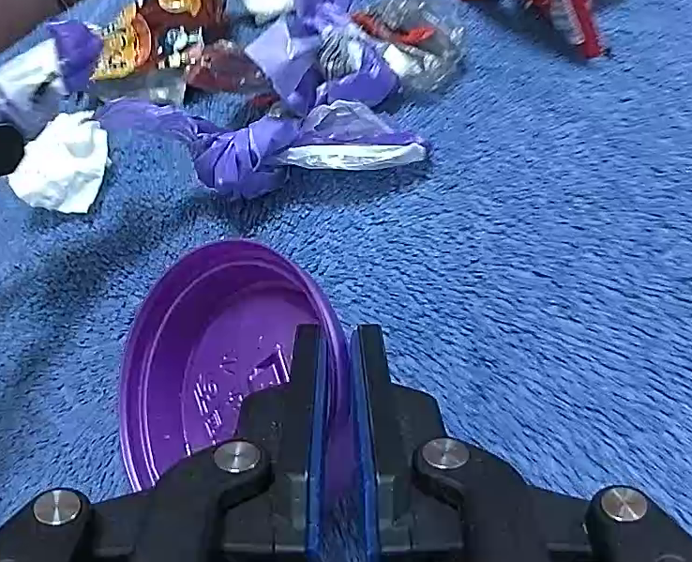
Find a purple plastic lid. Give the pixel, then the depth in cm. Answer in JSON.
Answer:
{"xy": [212, 359], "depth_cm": 16.2}

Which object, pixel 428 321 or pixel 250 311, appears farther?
pixel 428 321

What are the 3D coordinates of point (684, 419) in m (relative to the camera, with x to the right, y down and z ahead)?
(0.095, 0.043, 0.141)

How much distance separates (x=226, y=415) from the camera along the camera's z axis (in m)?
0.156

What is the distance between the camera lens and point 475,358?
0.565ft

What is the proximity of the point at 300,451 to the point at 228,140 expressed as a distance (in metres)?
0.155

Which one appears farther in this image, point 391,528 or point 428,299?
point 428,299

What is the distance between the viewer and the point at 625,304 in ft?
0.543

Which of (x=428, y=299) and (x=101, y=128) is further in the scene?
(x=101, y=128)

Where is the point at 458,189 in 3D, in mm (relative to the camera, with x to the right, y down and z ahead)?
(42, -33, 209)

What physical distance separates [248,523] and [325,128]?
165 mm

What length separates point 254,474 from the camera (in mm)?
78

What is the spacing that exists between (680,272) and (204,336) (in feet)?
0.490

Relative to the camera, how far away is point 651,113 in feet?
0.660

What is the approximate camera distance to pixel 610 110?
0.684 feet

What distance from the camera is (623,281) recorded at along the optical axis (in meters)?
0.170

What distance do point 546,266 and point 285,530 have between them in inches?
5.40

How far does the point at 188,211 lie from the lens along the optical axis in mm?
244
